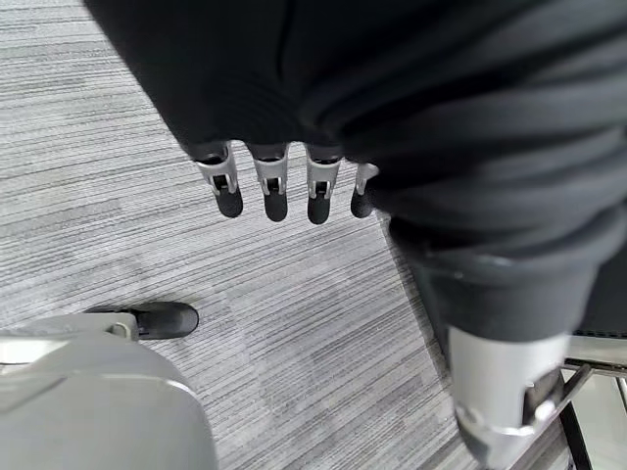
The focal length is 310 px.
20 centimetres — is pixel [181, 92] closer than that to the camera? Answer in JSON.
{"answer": true}
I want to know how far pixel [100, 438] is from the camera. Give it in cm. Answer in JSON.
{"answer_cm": 15.4}
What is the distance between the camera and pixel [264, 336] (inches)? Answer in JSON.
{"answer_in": 24.7}
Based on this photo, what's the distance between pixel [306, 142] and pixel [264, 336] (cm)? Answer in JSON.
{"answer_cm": 58.0}
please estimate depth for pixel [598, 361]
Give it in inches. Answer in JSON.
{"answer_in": 31.3}
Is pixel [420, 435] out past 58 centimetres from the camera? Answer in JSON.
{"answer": true}
